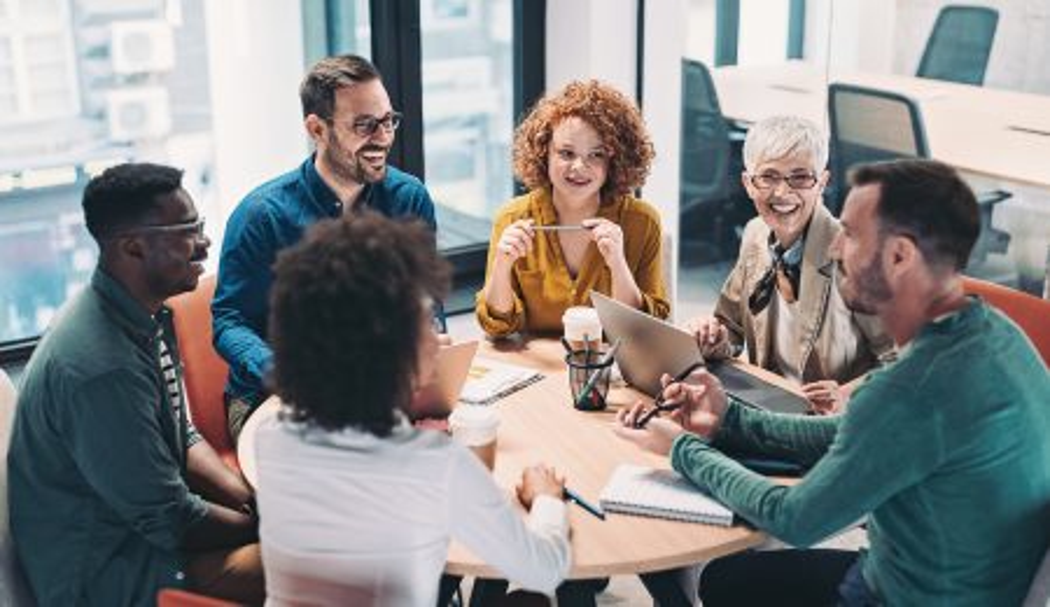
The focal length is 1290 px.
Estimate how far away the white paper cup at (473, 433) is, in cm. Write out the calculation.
Endpoints: (490, 407), (490, 470)
Physical size ≈ 10.7 cm
Apparent size = 470 - 407 = 63 px
Distance from the camera = focal length × physical size / apparent size = 1290 × 10.7 / 63 = 219.1 cm
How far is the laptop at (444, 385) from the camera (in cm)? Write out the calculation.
Endpoints: (466, 341), (424, 419)
Physical size ≈ 16.3 cm
Apparent size = √((466 - 424)² + (419 - 341)²) = 89 px
Distance from the camera = focal length × physical size / apparent size = 1290 × 16.3 / 89 = 236.3 cm
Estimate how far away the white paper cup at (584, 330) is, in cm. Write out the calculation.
Endpoints: (582, 305), (582, 350)
Physical size ≈ 9.1 cm
Apparent size = 350 - 305 = 45 px
Distance from the camera = focal length × physical size / apparent size = 1290 × 9.1 / 45 = 260.9 cm
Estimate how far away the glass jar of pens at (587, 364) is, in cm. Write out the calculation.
Endpoints: (581, 306), (598, 411)
Physical size ≈ 20.9 cm
Apparent size = √((598 - 581)² + (411 - 306)²) = 106 px
Distance from the camera = focal length × physical size / apparent size = 1290 × 20.9 / 106 = 254.3 cm
